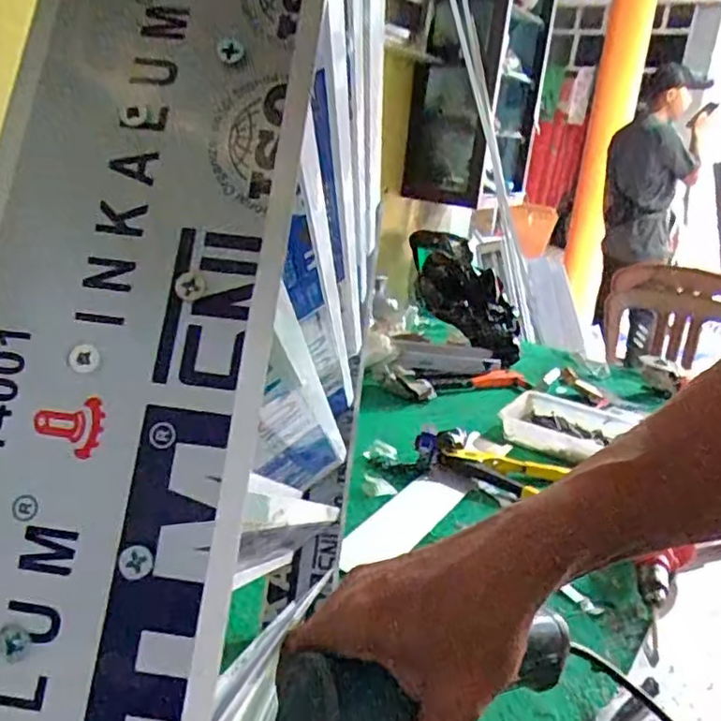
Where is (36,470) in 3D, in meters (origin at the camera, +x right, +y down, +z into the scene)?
(-0.072, 0.024, 0.144)

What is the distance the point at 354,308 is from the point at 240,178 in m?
0.57

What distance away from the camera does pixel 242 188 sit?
0.15 m

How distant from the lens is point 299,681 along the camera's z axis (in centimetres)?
30.8

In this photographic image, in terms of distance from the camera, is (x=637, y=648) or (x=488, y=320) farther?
(x=488, y=320)

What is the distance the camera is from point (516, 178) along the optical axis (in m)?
2.45

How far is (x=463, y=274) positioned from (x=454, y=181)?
89.6 centimetres

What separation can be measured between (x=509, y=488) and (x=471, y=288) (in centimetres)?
72.5

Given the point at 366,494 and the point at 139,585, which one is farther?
the point at 366,494

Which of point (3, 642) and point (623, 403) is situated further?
point (623, 403)

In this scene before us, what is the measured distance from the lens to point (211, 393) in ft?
0.48

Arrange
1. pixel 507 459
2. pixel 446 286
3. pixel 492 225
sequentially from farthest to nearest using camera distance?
pixel 492 225, pixel 446 286, pixel 507 459

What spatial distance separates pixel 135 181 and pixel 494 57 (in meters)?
2.34

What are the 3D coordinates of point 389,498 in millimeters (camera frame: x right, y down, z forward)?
(43, 202, 954)

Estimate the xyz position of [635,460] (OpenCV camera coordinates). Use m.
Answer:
(0.142, 0.051, 0.336)

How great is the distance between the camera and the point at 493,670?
0.979ft

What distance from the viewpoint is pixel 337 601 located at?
315 mm

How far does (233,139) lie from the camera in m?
0.16

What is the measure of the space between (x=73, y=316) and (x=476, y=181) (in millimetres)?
2121

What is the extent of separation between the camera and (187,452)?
144 millimetres

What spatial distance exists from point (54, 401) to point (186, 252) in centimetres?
4.5

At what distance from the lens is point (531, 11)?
2.30 m

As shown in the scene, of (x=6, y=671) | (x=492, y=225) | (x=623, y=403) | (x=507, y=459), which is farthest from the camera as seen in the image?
(x=492, y=225)
